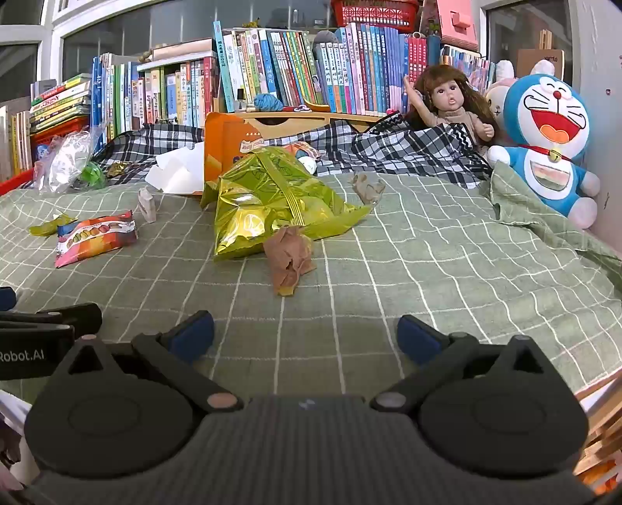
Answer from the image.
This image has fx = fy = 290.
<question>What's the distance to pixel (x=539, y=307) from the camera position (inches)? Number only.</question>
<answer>6.2</answer>
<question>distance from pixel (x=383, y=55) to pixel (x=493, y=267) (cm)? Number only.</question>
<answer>57.8</answer>
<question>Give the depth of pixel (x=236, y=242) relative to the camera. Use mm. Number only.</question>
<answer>202</answer>
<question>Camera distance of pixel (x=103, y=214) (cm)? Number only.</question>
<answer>27.9</answer>
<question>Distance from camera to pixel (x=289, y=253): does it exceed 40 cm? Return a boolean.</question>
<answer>False</answer>
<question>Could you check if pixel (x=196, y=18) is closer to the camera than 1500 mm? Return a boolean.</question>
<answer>True</answer>
